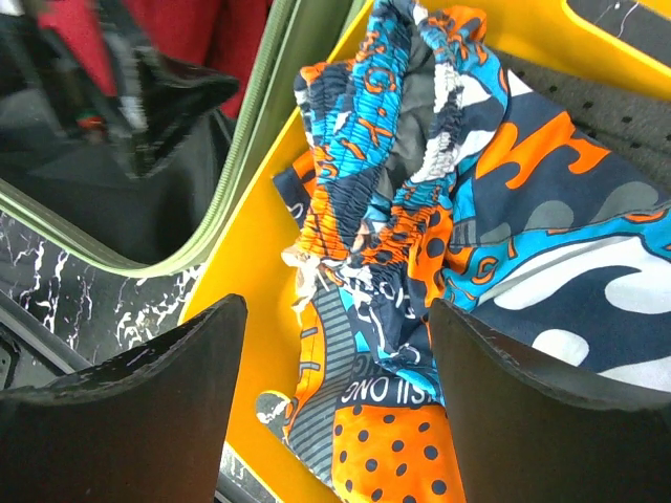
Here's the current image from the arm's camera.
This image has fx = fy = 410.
how far left or right do the fingers have to go to be in line with the red garment located at <215, 36>
Round it.
3 inches to the left
Relative to the TCP, is the yellow tray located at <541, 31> off to the right?
Yes
Advance the TCP 3 inches along its approach direction: would it remain short of the red garment located at <215, 36>?
Yes
Give me the range from the camera to the yellow tray. Round it.
9 inches
